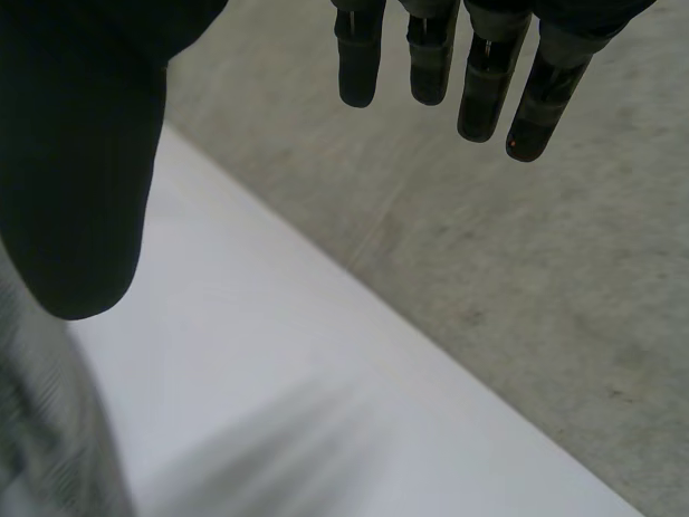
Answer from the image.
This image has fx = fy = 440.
How much further from the lens than the spot at pixel [577, 285] is the spot at pixel [305, 173]?
Options: 1 inch | 4 inches | 2 inches | 7 inches
-> 7 inches
How much distance separates the camera from the spot at pixel [498, 485]?
Options: 3 inches | 10 inches | 19 inches | 5 inches
-> 19 inches
What's the z-distance of the spot at pixel [340, 228] from the camera?
Options: 29 inches | 42 inches
-> 29 inches
Quick one: depth of the spot at pixel [362, 343]?
Options: 13 inches | 23 inches
-> 23 inches
Can you estimate how far the spot at pixel [498, 485] is from the spot at pixel [633, 241]?
Options: 23 inches | 13 inches | 39 inches
-> 13 inches
